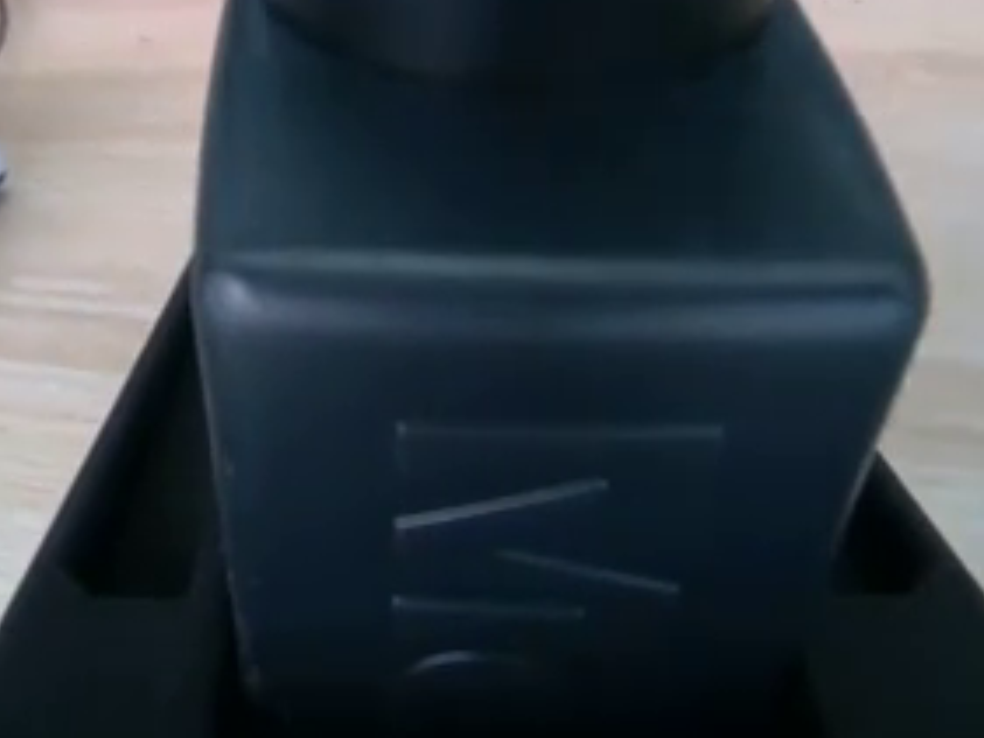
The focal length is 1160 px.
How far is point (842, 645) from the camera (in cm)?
7.8
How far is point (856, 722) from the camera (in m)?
0.072
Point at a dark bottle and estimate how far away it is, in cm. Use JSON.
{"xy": [562, 299], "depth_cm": 5.6}
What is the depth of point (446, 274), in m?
0.056
